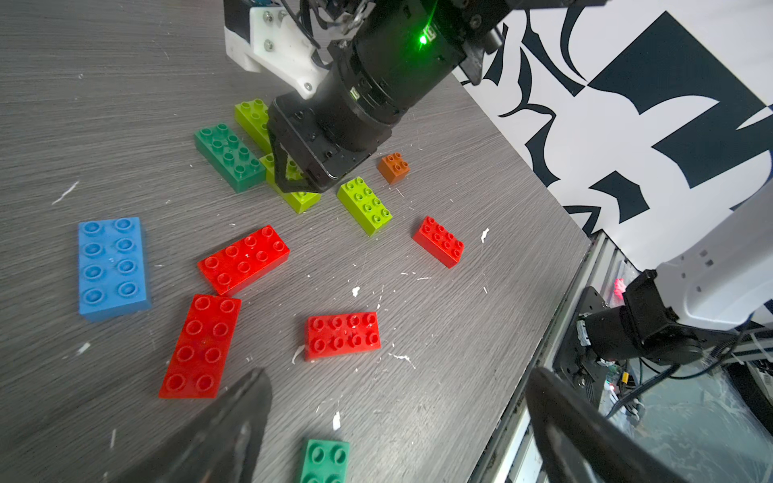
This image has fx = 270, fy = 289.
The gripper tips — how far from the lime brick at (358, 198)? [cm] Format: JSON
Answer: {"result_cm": 23.5}
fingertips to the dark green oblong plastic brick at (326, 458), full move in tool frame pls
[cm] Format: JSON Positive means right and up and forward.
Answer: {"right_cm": -4.7, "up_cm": -13.0, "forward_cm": 4.0}
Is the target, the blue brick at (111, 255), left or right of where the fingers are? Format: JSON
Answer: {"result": "left"}
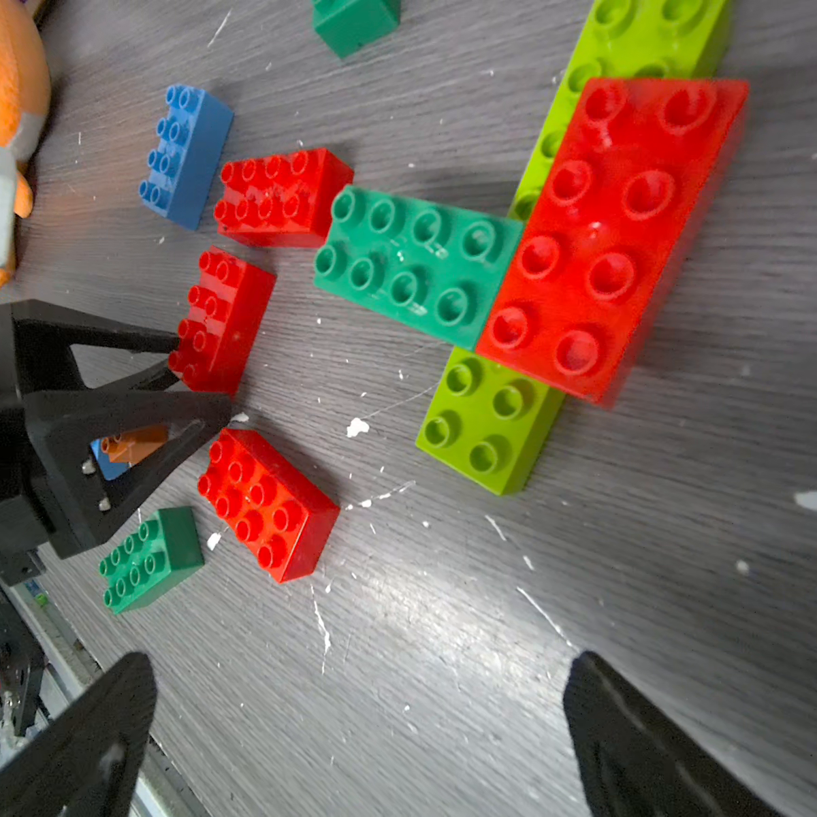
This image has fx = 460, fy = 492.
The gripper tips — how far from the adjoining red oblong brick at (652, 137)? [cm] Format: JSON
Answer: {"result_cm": 12.2}
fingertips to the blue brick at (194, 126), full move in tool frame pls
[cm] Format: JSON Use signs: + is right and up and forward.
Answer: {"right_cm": -9.4, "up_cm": 10.6, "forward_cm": 21.7}
